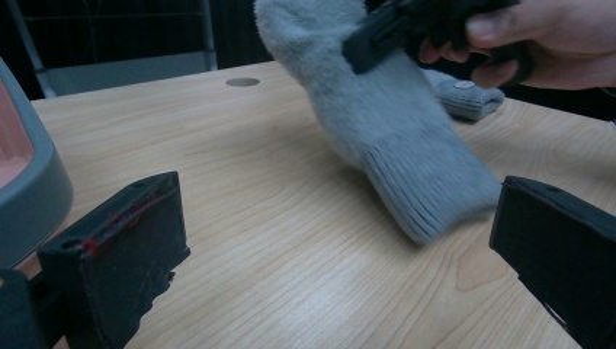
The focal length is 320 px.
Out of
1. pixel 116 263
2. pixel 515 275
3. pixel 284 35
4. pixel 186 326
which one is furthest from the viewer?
pixel 284 35

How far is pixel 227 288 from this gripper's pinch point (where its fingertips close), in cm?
8.2

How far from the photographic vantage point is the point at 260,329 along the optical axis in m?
0.137

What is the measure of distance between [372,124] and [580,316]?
14.7cm

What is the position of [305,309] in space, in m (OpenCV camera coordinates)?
(0.000, 0.063, 0.147)

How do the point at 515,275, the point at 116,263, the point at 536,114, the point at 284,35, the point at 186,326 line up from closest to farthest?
the point at 116,263, the point at 186,326, the point at 515,275, the point at 284,35, the point at 536,114

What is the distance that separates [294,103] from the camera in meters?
0.391

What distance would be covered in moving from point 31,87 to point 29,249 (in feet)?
5.749

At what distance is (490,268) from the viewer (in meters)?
0.171

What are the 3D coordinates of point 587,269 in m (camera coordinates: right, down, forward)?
(0.057, 0.019, 0.063)

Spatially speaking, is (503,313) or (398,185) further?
(398,185)

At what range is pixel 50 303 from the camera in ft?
0.170

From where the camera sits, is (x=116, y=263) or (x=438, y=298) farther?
(x=438, y=298)

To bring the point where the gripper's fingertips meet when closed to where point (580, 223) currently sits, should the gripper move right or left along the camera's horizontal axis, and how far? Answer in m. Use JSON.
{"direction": "right", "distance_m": 0.046}

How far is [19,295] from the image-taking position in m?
0.047

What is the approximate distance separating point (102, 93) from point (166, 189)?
1.384ft

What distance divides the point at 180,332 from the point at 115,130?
0.824 feet

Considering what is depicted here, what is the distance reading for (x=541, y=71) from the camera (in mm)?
217

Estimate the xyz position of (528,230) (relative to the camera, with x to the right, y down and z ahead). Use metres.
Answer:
(0.054, 0.014, 0.076)

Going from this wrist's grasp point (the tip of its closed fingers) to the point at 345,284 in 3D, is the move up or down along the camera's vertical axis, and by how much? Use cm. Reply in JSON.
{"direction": "down", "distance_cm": 4.9}

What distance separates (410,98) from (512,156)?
15.0 centimetres

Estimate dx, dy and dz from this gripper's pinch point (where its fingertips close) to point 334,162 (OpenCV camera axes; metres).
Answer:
(0.014, -0.017, 0.157)

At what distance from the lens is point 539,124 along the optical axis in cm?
36.0

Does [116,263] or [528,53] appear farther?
[528,53]

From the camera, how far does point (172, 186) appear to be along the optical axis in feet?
0.259

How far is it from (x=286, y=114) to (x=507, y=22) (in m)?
0.230

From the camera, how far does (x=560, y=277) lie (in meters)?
0.069
